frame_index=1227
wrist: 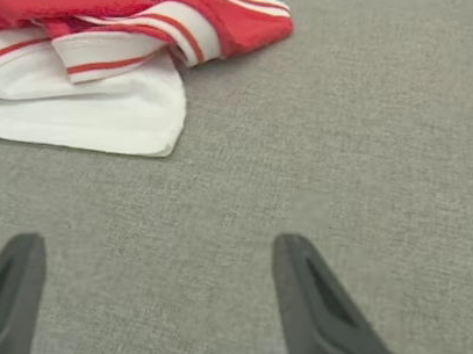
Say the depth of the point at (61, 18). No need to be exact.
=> About 29 centimeters
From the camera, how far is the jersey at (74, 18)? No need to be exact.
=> About 29 centimeters
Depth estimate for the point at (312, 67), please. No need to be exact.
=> About 32 centimeters
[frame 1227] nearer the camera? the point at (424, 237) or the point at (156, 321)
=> The point at (156, 321)
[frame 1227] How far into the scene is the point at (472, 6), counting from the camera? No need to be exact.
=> About 40 centimeters
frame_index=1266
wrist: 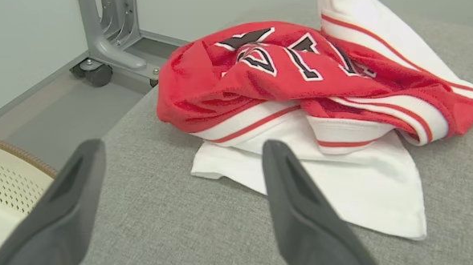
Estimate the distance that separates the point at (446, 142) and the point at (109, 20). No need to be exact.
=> About 84 centimeters
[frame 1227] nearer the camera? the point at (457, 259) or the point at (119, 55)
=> The point at (457, 259)
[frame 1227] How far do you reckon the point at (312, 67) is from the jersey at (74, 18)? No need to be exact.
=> About 13 centimeters
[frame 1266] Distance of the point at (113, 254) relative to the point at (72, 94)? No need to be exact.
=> About 81 centimeters
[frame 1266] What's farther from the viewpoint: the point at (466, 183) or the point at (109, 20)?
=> The point at (109, 20)
